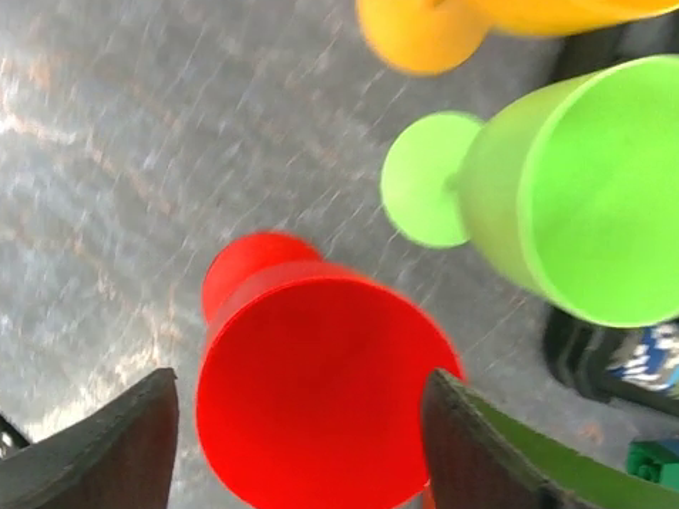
### After turning the printed photo 180 degrees, which side of the red cup located at (340, 404) is the green cup located at (595, 188) on, right or left?
left

### In a swap of the green cup located at (595, 188) and the red cup located at (340, 404), is the green cup located at (595, 188)'s trip across the image toward the right or left?
left

